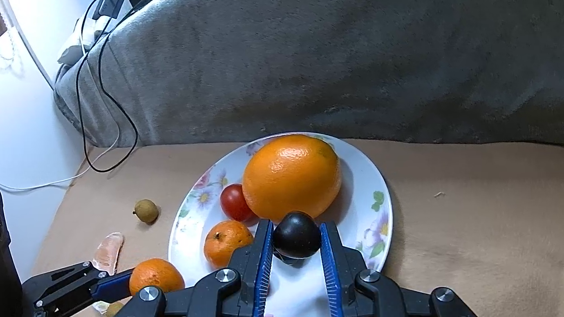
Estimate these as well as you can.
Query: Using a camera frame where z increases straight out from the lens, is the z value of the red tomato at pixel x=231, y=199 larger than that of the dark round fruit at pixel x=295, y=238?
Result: Yes
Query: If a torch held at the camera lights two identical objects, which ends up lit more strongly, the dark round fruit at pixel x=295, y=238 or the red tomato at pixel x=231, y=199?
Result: The dark round fruit
